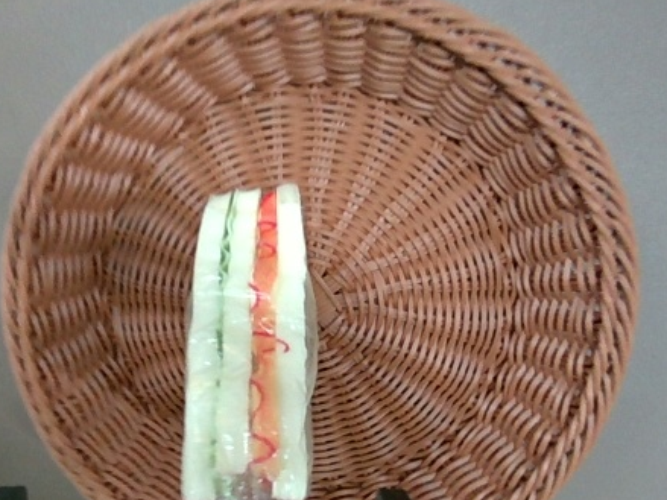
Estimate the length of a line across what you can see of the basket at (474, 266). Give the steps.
True size ~ 29.1 cm
Opposite edges: (20, 385), (617, 182)
Size in pixels = sqrt((617 - 20)**2 + (385 - 182)**2) = 631 px
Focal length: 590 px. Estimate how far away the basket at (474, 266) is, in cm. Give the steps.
Depth = focal length * true size / size in pixels = 590 * 29.1 / 631 = 27.2 cm
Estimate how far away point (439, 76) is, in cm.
26.3
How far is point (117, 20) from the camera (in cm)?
30.4
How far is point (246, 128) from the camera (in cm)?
30.1
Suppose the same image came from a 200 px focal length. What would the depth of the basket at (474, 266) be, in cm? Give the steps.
Depth = focal length * true size / size in pixels = 200 * 29.1 / 631 = 9.2 cm
